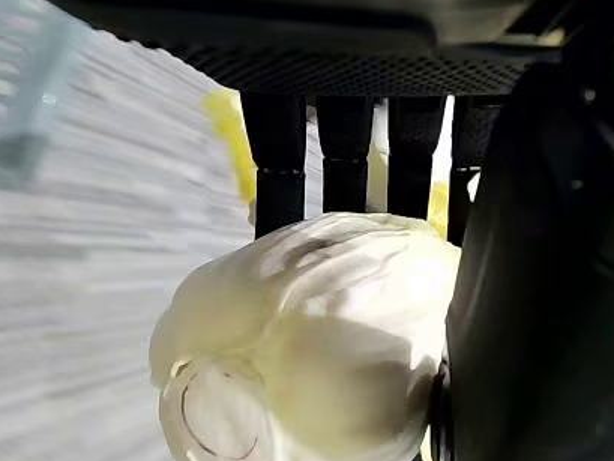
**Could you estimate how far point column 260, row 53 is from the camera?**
Point column 260, row 53 sits about 7.6 cm away.

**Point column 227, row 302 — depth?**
It's 10.6 cm away.

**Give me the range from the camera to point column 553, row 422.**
6.0 cm or so.

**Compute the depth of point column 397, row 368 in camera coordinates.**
Maybe 9.0 cm.

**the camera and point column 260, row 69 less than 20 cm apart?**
yes

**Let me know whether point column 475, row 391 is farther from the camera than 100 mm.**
no

